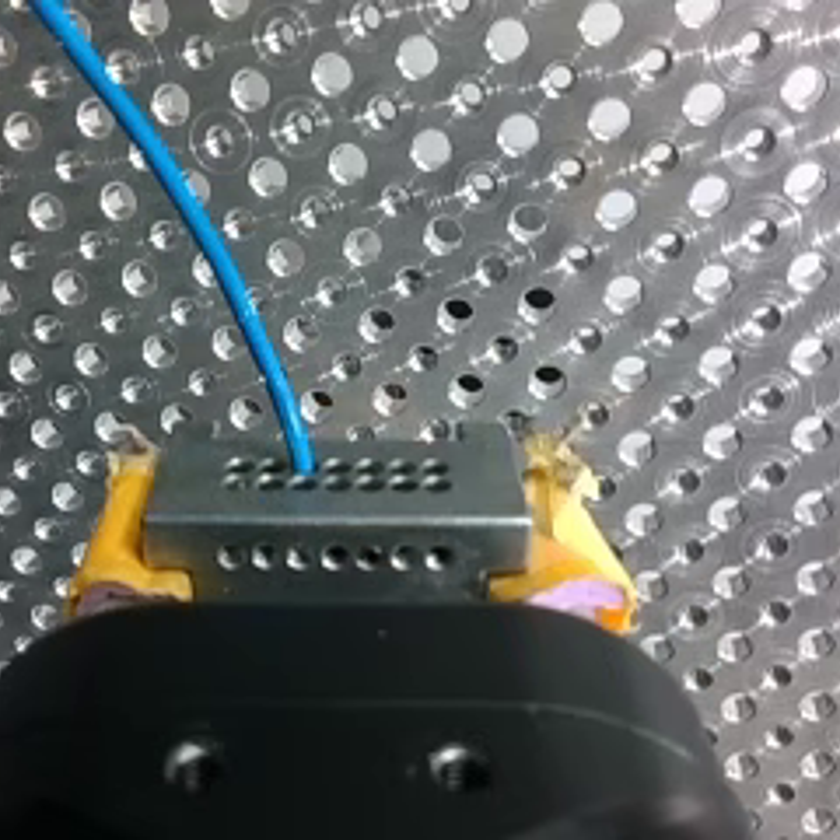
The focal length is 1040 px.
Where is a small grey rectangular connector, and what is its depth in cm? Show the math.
Position in the image: (400, 526)
Endpoints: (144, 531), (525, 510)
Span in pixels = sqrt((525 - 144)**2 + (531 - 510)**2) = 382 px
Real span ~ 4.3 cm
Distance from the camera = focal length * real span / span in pixels = 1040 * 4.3 / 382 = 11.7 cm
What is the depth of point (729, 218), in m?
0.238
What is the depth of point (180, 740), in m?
0.077
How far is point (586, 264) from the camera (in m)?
0.250
